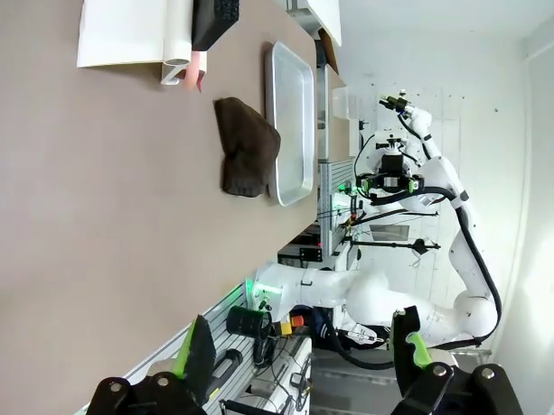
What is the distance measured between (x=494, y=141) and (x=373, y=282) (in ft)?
10.071

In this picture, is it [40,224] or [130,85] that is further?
[130,85]

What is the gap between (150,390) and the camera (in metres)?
0.082

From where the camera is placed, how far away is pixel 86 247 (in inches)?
11.09

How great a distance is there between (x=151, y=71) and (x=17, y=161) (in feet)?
0.646

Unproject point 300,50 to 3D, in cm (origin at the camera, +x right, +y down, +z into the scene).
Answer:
(6.6, -43.7, 84.5)

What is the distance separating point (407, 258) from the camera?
11.742ft

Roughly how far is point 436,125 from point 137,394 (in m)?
3.722

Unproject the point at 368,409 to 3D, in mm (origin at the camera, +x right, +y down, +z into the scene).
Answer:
(908, 1990, 2737)

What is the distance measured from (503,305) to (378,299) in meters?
3.404

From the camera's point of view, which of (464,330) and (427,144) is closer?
(464,330)

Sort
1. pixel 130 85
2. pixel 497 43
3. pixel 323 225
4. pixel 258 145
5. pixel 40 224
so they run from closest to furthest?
pixel 40 224 < pixel 130 85 < pixel 258 145 < pixel 323 225 < pixel 497 43

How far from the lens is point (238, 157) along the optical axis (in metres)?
0.519

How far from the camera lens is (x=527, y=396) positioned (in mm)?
2094

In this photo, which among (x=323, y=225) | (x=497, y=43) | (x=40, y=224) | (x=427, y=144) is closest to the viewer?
(x=40, y=224)

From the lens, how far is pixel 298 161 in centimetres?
87.6

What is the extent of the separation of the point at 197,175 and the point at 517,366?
3.759 m

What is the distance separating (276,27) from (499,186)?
3348mm

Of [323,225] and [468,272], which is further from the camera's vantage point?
[323,225]

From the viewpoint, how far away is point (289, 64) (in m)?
0.773

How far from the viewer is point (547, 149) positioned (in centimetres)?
238.3

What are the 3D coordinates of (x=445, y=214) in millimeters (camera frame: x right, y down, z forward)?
(1847, 66, 3295)

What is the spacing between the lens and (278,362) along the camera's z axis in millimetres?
1052
